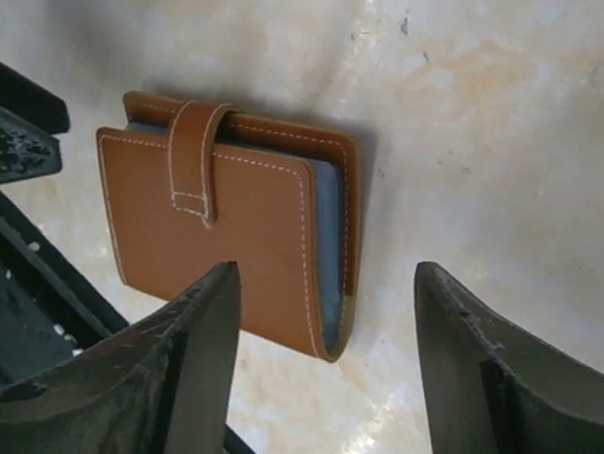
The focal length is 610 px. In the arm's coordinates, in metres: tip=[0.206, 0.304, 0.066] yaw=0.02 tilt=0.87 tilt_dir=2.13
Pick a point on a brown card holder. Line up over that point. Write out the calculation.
Brown card holder: pixel (212, 201)
Going straight down, the gripper lands at: (414, 234)
Error right in the picture ≈ -0.063 m
Error up in the picture ≈ 0.007 m
Picture right, in the arm's axes = (cos(yaw), sin(yaw)) = (cos(0.02), sin(0.02)) = (1.000, 0.020)
Picture up, in the arm's axes = (-sin(yaw), cos(yaw)) = (-0.020, 1.000)
Move = error right × picture right + error up × picture up = -0.063 × (1.000, 0.020) + 0.007 × (-0.020, 1.000) = (-0.063, 0.006) m
Target = tip + move = (0.206, 0.304) + (-0.063, 0.006) = (0.143, 0.310) m
Length of the move = √((-0.063)² + 0.006²) = 0.063 m
Lined up already (within 0.02 m)? 0.063 ≥ 0.02, so no
